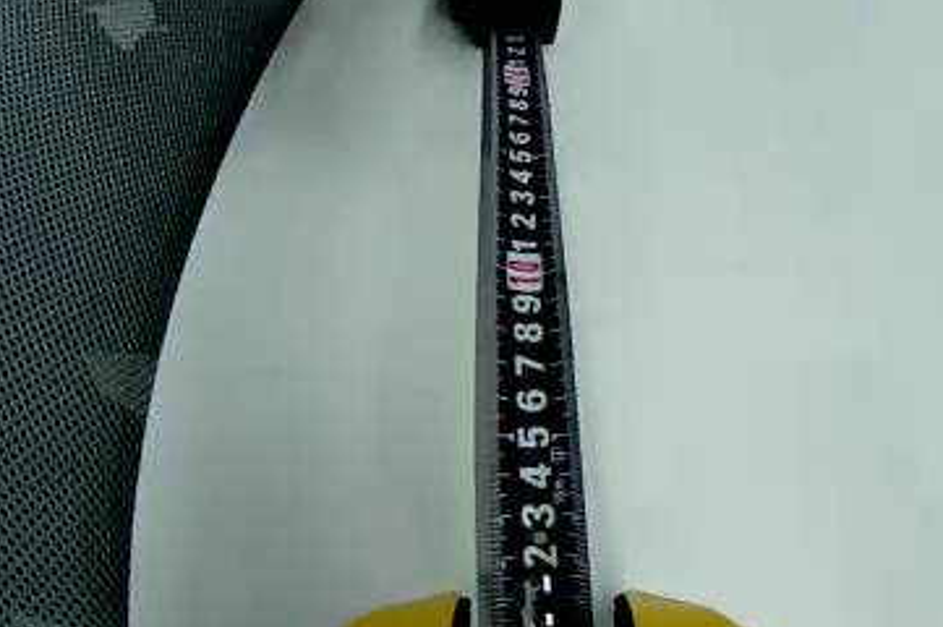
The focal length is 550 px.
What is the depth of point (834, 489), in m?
0.140
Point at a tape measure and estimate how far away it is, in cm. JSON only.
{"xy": [534, 552], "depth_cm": 12.3}
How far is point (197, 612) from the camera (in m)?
0.126
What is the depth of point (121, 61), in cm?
17.7
